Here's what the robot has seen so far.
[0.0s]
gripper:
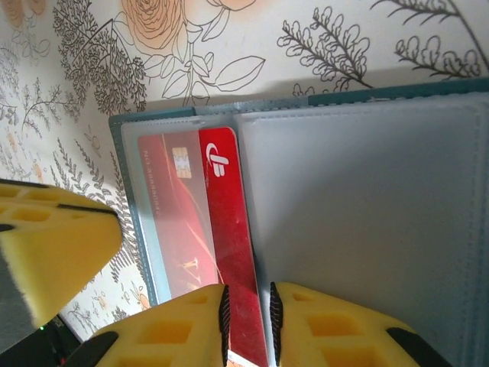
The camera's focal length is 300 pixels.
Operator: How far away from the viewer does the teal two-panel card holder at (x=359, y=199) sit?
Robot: 7.0 cm
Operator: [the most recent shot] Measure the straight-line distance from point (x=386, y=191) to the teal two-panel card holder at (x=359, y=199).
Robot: 0.6 cm
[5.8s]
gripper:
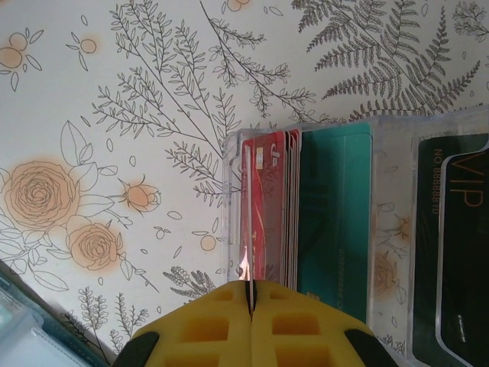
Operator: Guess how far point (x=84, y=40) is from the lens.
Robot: 16.8 cm
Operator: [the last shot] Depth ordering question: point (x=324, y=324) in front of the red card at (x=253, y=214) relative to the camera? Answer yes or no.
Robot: Yes
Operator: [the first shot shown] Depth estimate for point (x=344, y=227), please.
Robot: 7.4 cm
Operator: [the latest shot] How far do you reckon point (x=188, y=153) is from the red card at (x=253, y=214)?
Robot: 6.2 cm
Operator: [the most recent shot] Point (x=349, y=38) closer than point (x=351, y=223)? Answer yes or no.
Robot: No
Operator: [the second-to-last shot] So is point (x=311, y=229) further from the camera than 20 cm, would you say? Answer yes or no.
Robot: No
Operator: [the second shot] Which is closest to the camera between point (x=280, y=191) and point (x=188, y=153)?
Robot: Point (x=280, y=191)
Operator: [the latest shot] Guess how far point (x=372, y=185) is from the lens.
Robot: 11.0 cm
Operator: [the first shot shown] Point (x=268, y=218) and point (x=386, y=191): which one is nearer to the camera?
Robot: Point (x=386, y=191)
